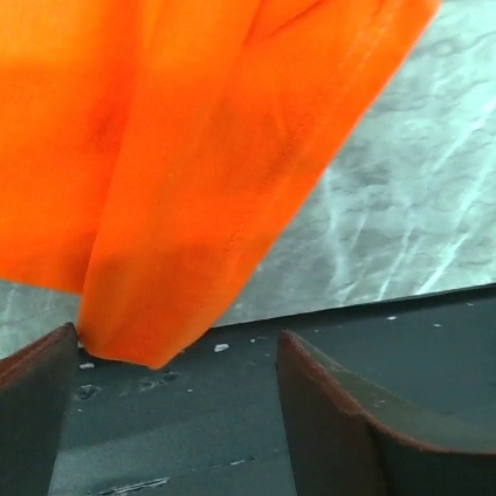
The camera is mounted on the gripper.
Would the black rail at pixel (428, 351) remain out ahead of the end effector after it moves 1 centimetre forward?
Yes.
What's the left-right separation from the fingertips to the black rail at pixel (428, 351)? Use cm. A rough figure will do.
12 centimetres to the right.
